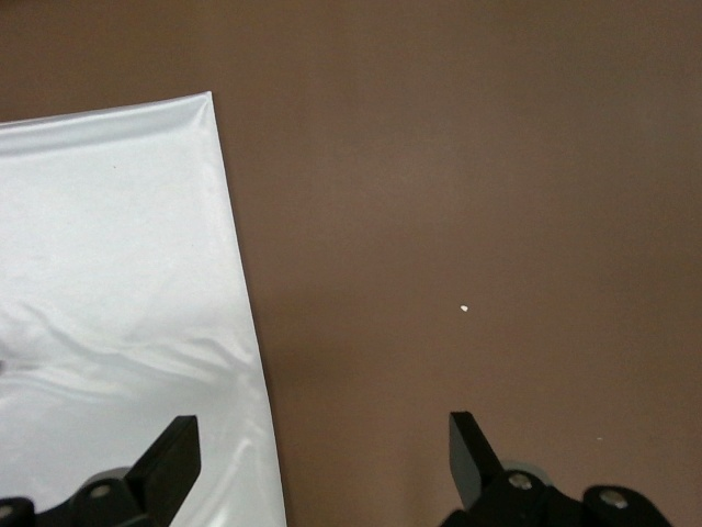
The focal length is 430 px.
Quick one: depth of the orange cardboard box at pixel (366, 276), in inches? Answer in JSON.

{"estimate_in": null}

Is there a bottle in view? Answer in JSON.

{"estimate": false}

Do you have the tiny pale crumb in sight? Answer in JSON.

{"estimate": true}

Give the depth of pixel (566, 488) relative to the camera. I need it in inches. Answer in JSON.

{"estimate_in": 25.5}

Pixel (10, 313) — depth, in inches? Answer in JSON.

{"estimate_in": 23.4}

